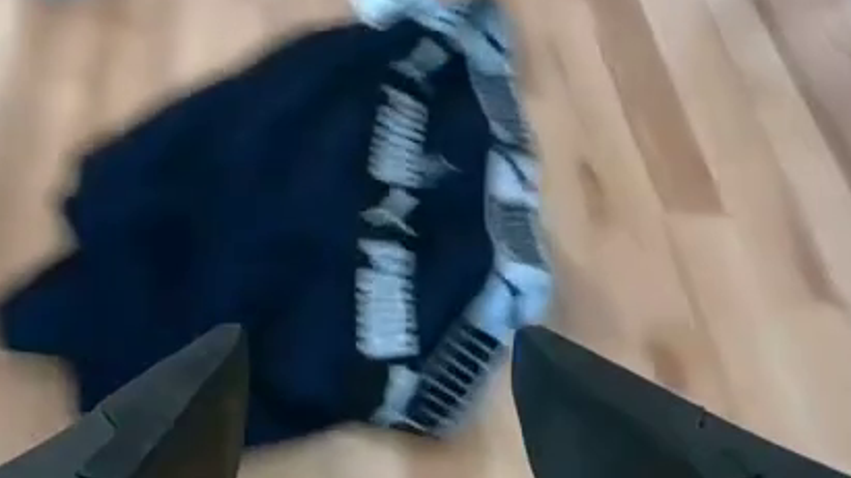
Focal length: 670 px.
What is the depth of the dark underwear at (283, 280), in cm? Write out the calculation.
Physical size ≈ 31.3 cm
Edges: (82, 409), (526, 127)
Size in pixels = √((526 − 82)² + (409 − 127)²) = 526 px
Distance = focal length × physical size / size in pixels = 670 × 31.3 / 526 = 39.9 cm
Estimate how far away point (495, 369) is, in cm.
35.7
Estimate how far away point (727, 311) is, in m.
0.385
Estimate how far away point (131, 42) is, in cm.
49.1
